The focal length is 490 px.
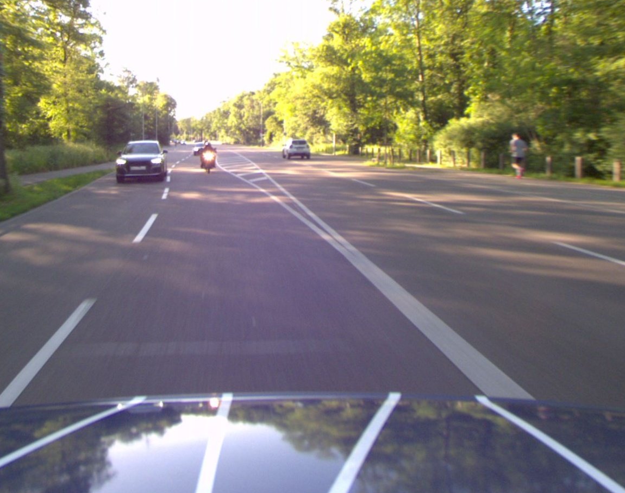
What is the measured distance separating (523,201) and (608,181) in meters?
6.90

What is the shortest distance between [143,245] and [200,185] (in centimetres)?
1018

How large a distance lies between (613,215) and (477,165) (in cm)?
1603

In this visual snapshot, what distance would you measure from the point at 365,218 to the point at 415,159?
2590 centimetres

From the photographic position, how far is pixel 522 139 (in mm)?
20100

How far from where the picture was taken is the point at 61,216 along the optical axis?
434 inches

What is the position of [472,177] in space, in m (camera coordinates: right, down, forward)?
(6.42, -2.97, 21.70)

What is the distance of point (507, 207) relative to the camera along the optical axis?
41.1 ft

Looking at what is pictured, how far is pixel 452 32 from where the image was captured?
34.8 metres

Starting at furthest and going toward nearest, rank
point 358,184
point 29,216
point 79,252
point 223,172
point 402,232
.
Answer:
point 223,172 → point 358,184 → point 29,216 → point 402,232 → point 79,252

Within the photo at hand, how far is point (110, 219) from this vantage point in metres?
10.5

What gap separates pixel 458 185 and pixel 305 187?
5.19 metres

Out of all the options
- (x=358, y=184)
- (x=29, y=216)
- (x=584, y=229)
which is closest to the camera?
(x=584, y=229)

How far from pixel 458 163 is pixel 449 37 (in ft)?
38.4

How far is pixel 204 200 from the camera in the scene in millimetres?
13694

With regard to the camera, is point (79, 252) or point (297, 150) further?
point (297, 150)

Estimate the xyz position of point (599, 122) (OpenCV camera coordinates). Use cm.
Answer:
(986, -449, 1881)

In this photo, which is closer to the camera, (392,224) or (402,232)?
(402,232)

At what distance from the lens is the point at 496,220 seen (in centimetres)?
1084

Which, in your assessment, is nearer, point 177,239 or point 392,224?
point 177,239

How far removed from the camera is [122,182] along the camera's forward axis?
18.7 metres

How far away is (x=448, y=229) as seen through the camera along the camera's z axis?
969 centimetres

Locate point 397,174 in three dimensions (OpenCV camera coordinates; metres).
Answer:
(3.63, -3.34, 23.02)
